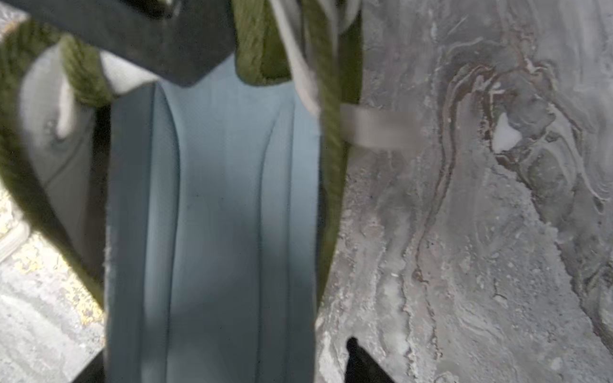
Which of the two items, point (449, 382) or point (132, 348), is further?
point (449, 382)

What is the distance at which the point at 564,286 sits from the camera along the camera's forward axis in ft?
0.925

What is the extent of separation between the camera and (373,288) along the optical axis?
21.1cm

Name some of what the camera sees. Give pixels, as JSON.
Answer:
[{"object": "pale blue insole", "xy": [216, 227]}]

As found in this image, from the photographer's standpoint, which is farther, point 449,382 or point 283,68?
point 449,382

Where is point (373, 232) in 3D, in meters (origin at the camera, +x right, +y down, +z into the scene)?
(0.036, 0.022, 0.201)

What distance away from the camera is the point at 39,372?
0.463 ft

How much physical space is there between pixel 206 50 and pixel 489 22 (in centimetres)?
18.5

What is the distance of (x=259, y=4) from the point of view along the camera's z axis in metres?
0.074

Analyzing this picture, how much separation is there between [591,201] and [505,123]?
0.100 m

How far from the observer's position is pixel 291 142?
0.305ft

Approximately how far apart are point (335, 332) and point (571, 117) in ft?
0.636

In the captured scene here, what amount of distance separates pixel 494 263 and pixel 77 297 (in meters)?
0.257

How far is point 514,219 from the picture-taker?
0.245m

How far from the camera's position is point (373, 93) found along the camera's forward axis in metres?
0.180

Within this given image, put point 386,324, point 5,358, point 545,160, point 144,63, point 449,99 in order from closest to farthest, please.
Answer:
point 144,63
point 5,358
point 449,99
point 386,324
point 545,160

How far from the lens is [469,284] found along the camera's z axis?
0.242m

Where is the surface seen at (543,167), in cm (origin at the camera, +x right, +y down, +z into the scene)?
(14.5, -1.4, 24.4)
